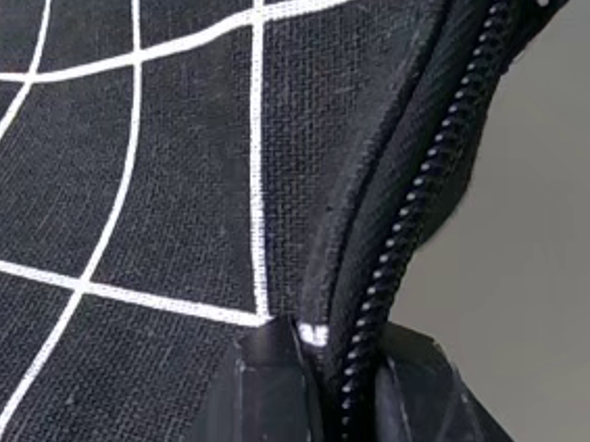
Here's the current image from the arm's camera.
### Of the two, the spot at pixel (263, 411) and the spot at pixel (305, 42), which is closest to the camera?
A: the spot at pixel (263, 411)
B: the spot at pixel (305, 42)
A

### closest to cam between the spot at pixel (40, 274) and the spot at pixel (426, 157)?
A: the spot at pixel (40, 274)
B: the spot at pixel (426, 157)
B

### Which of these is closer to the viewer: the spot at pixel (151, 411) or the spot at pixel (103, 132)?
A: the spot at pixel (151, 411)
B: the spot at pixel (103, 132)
A

